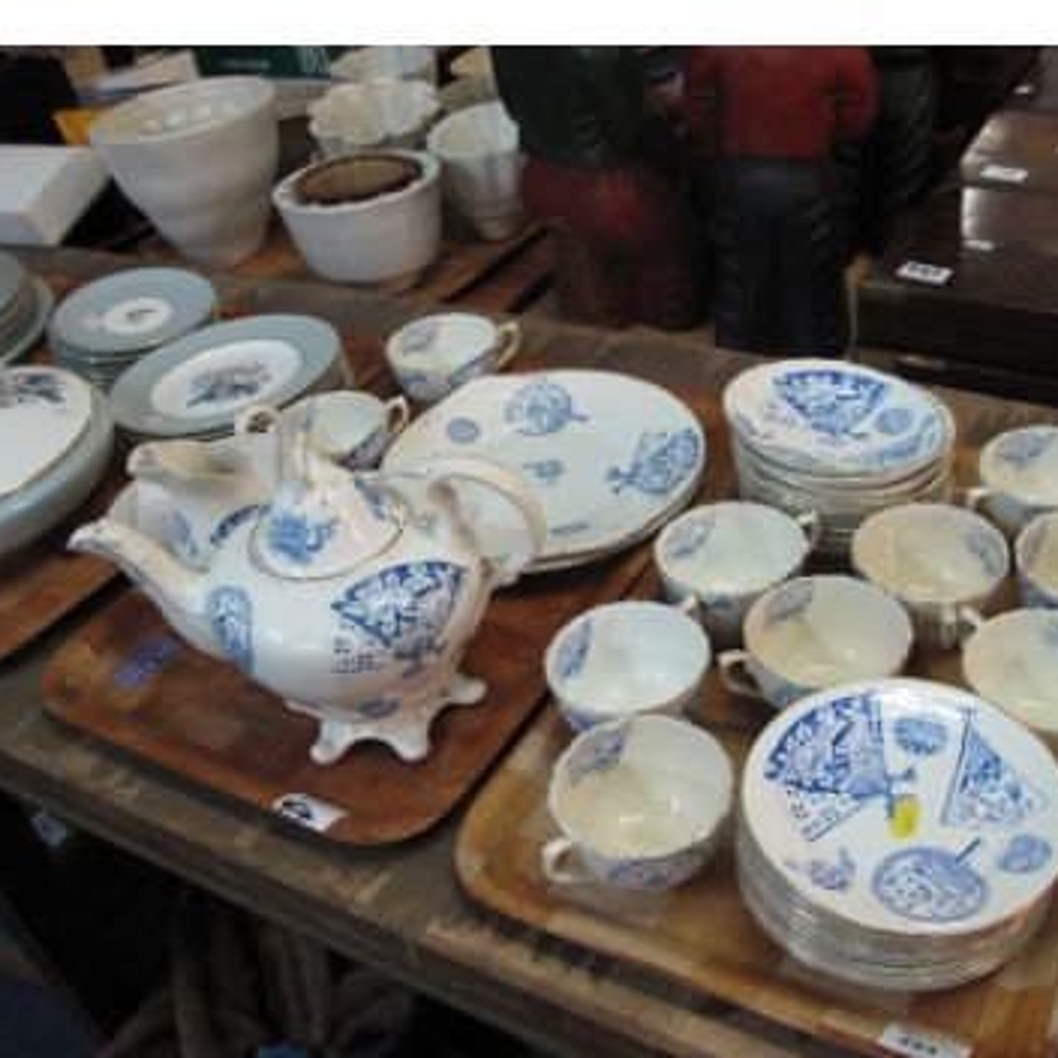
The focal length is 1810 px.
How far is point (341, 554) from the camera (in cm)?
96.2
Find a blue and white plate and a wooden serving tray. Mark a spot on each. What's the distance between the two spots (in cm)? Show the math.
Blue and white plate: at (569, 455), depth ≈ 123.7 cm
Wooden serving tray: at (758, 966), depth ≈ 90.9 cm
Gap across the image ≈ 29.4 cm
Depth gap = 123.7 - 90.9 = 32.8 cm
Total distance = √(gap across the image² + depth gap²) = √(29.4² + 32.8²) = 44.0 cm
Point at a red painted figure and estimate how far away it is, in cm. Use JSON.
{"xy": [776, 187], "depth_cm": 152.2}
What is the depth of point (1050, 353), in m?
1.478
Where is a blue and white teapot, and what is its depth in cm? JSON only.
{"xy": [341, 590], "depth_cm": 95.9}
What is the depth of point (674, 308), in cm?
170.1
